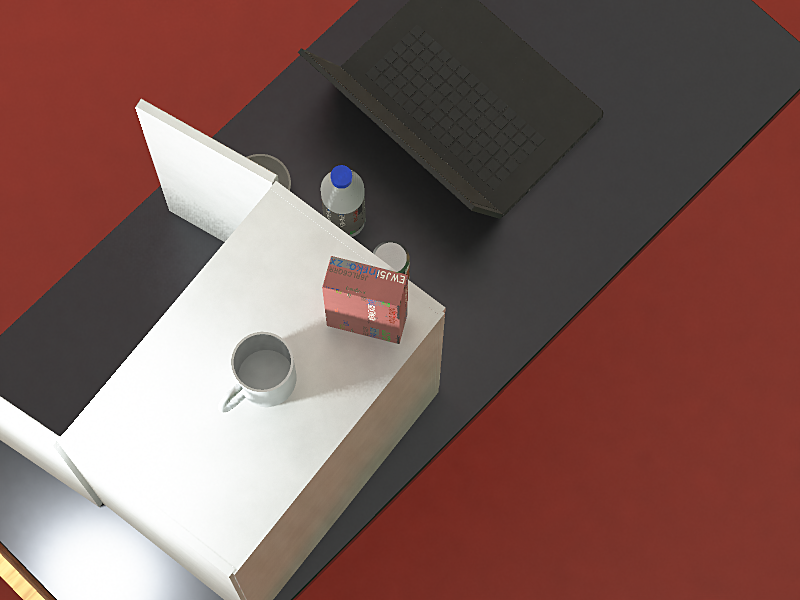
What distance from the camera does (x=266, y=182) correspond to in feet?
8.801

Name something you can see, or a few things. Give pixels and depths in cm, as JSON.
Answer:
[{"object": "laptop", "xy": [465, 100], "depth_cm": 314.6}, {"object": "box", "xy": [365, 299], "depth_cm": 246.0}]

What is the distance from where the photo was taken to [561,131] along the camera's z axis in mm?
3134

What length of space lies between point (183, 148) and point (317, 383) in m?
0.381

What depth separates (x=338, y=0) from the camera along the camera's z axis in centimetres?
421.3

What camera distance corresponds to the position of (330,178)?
9.687 ft

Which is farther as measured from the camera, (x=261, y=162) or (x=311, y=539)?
(x=261, y=162)

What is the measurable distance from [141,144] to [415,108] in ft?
3.671

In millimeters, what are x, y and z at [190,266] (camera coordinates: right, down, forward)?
(-305, -49, 3089)

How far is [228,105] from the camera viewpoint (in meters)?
4.152

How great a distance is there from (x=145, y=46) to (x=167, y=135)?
1.487 m

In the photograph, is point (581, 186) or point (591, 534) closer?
point (581, 186)

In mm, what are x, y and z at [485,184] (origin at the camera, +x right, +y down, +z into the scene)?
(126, -170, 3111)

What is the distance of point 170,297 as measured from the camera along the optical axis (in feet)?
10.091

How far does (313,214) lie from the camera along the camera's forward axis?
266.3cm

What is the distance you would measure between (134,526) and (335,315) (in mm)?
566

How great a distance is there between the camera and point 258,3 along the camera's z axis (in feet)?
13.815

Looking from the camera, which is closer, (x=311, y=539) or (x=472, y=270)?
(x=311, y=539)
